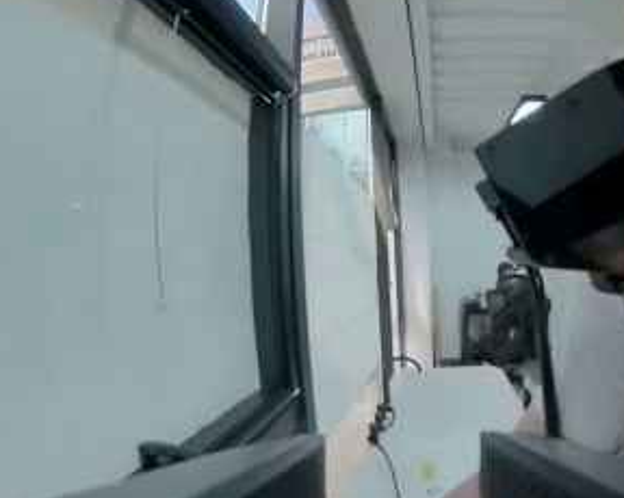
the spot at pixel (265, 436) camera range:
0.54 metres.
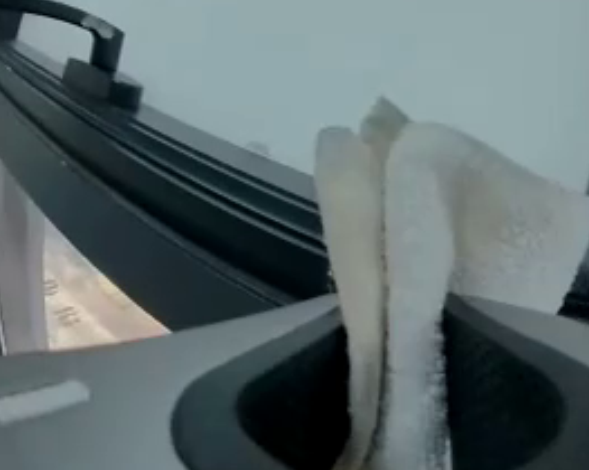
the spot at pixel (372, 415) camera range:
0.12 metres.
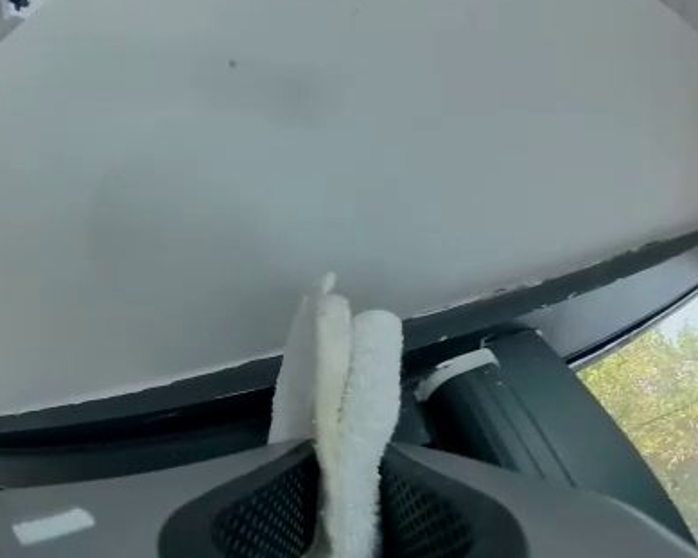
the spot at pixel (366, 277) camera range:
0.16 metres.
